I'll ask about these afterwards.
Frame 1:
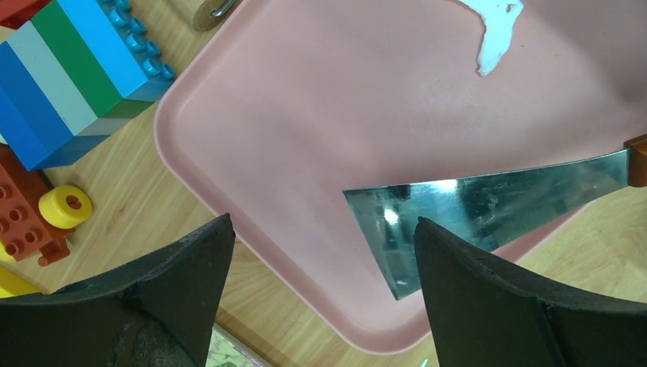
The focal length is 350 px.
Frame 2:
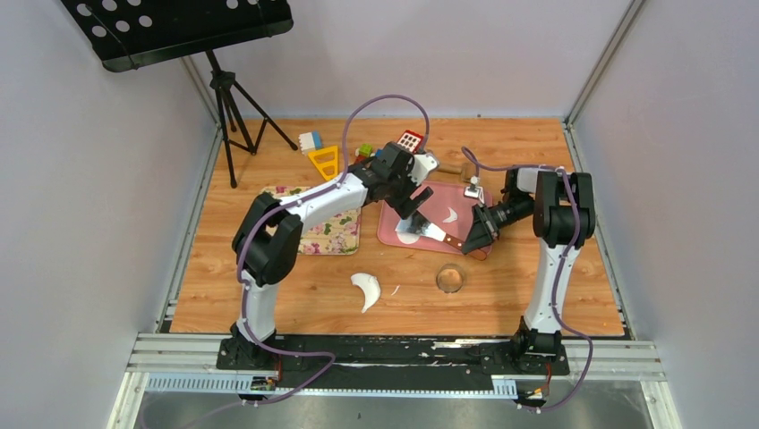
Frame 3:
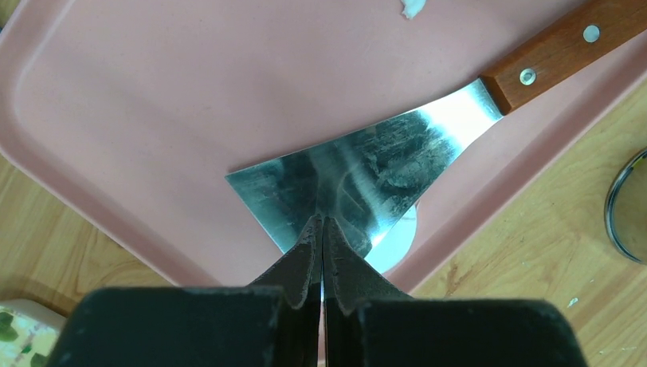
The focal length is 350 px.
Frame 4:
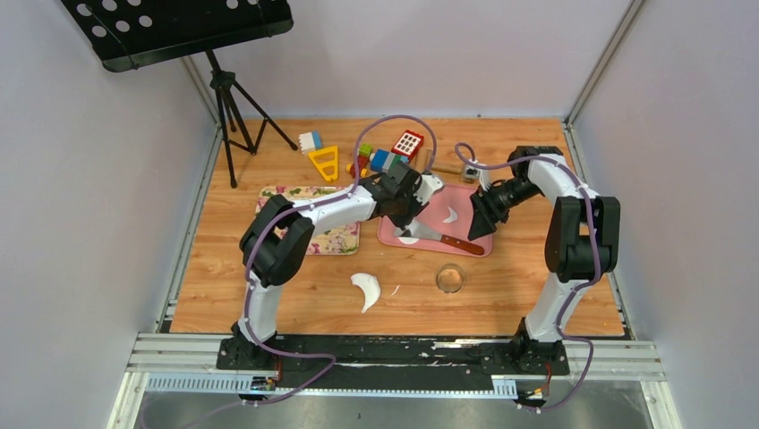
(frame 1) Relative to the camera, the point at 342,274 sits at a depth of 0.228 meters.
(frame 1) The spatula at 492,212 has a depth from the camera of 0.168 meters.
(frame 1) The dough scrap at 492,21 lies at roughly 0.192 meters from the camera.
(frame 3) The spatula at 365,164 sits 0.167 meters from the camera.
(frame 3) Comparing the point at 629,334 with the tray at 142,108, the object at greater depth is the point at 629,334.
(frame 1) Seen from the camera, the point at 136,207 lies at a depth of 0.236 meters.
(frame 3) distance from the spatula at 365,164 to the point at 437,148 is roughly 0.035 meters
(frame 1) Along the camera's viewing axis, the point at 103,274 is 0.086 meters out.
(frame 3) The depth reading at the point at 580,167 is 0.174 meters.
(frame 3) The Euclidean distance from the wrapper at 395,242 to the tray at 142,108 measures 0.143 meters.
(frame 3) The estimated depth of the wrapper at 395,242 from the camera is 0.179 meters.
